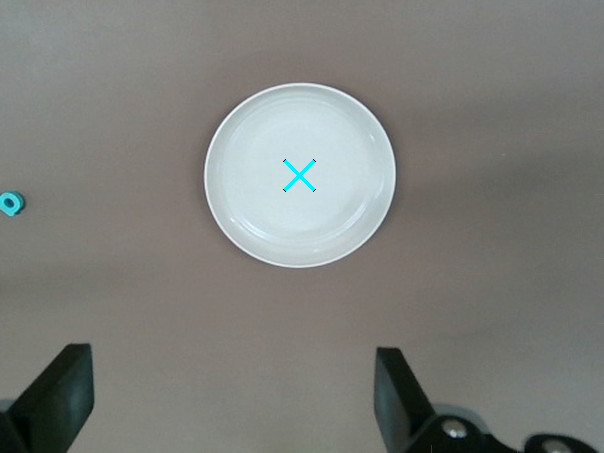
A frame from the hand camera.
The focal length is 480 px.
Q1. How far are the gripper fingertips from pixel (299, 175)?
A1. around 36.3 cm

